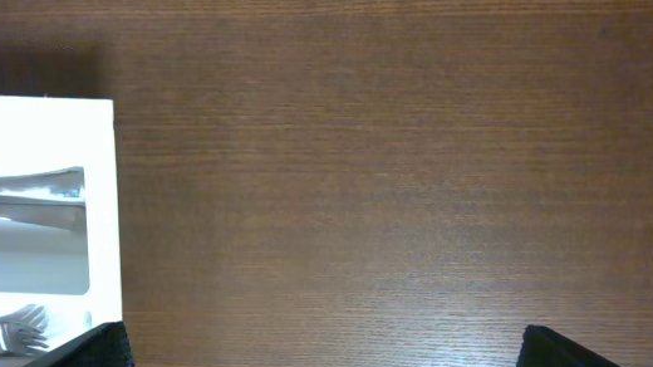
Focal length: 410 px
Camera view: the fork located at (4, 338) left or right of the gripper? left
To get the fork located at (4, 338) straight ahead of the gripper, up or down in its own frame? Down
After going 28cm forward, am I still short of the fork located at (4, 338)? Nope
